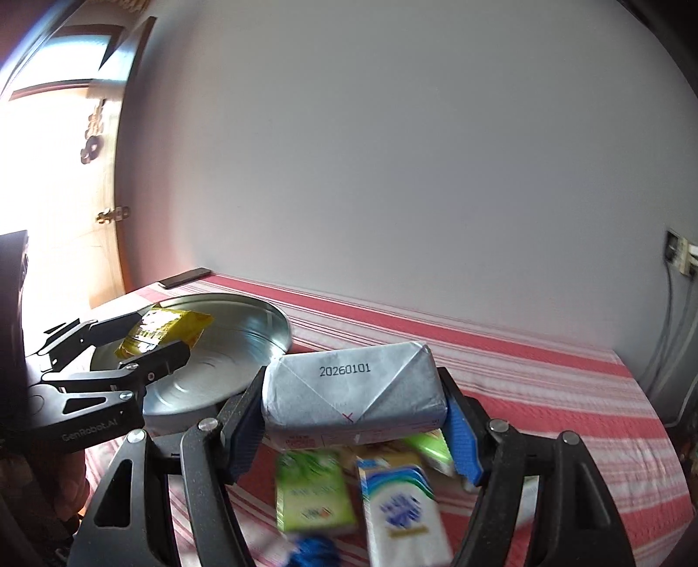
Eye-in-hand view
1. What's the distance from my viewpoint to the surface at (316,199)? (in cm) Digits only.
47.6
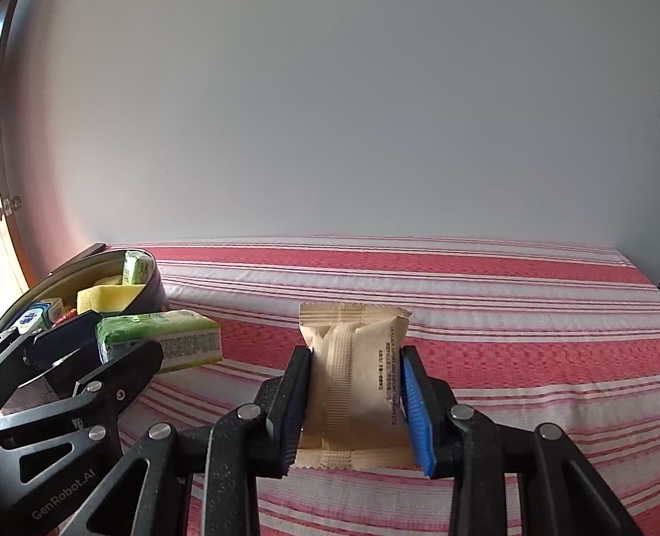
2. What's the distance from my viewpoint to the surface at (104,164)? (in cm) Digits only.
50.8
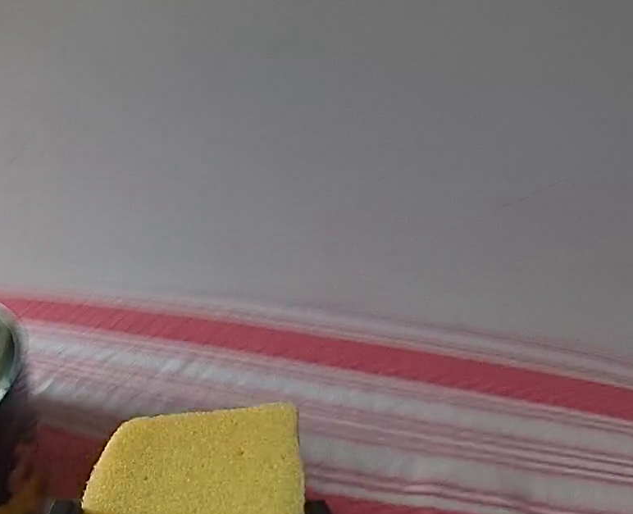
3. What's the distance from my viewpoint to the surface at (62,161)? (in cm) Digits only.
40.7
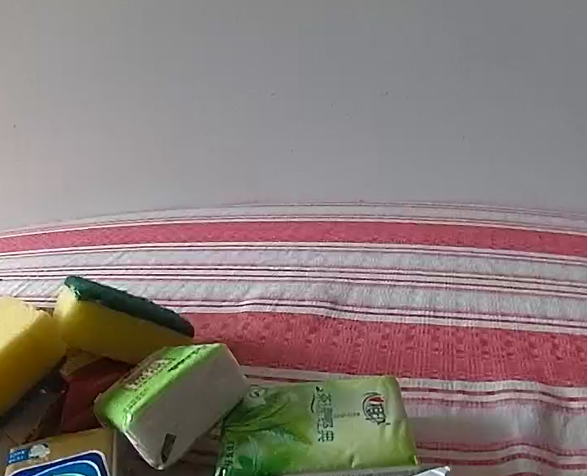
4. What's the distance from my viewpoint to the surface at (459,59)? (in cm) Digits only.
38.3
